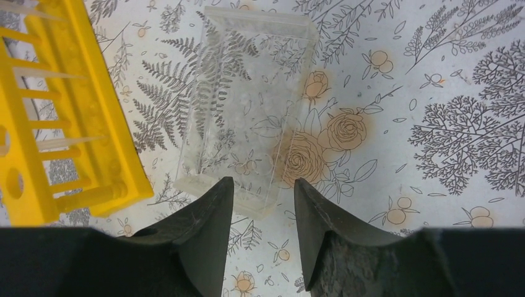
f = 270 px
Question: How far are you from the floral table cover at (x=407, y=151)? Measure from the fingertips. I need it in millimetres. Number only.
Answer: 100

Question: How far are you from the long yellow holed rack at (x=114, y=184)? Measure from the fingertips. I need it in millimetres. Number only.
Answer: 169

